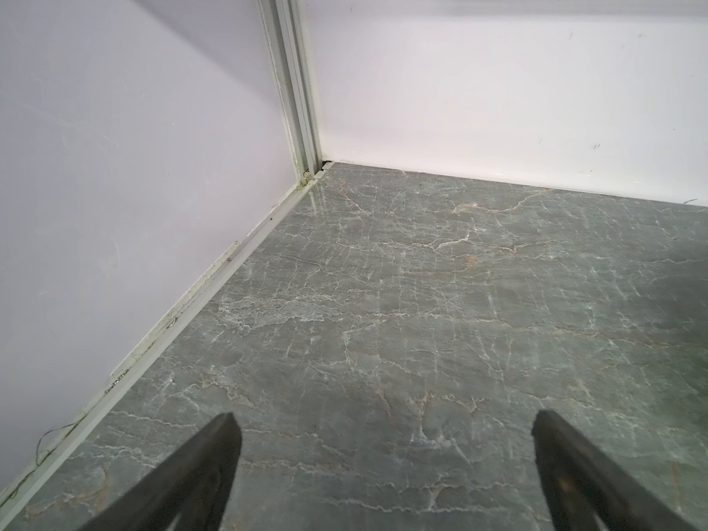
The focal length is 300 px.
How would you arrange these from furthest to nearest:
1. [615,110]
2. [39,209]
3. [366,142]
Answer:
[366,142] > [615,110] > [39,209]

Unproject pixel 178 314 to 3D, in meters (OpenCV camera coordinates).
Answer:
(-0.177, 0.046, 0.324)

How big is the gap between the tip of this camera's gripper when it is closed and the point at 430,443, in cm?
10.9

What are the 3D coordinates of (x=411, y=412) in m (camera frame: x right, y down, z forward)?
(0.039, 0.090, 0.195)

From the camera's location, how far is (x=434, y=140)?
41.4 cm

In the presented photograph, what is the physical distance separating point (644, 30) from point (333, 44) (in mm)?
347

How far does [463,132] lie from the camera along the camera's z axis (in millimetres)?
393

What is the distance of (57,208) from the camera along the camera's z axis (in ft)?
0.778

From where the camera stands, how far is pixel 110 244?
0.894 feet

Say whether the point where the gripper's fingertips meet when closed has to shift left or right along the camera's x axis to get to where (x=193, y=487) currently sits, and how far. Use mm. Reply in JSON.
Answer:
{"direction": "left", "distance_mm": 48}

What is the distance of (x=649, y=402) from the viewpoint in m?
0.178

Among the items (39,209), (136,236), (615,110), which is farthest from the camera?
(615,110)

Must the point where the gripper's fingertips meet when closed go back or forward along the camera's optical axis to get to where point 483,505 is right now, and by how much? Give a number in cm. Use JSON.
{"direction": "forward", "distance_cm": 6.2}

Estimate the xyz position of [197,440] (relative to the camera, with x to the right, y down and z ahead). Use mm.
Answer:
(-41, 43, 84)

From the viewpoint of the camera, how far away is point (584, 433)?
6.78 inches

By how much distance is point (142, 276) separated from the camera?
0.985ft

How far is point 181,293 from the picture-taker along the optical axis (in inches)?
13.28

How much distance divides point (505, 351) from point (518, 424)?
49 millimetres

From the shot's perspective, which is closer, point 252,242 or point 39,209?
point 39,209

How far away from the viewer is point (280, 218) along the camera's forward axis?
37.0cm

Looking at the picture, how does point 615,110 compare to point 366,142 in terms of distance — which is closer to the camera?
point 615,110

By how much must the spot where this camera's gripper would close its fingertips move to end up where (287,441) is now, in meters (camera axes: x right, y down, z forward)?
(-0.048, 0.054, 0.099)

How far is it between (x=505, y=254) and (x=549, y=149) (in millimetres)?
186

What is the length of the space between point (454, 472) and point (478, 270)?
0.533 feet

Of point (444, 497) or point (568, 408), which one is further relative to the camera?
point (568, 408)

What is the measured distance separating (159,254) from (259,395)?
0.183 metres

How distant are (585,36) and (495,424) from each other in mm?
375
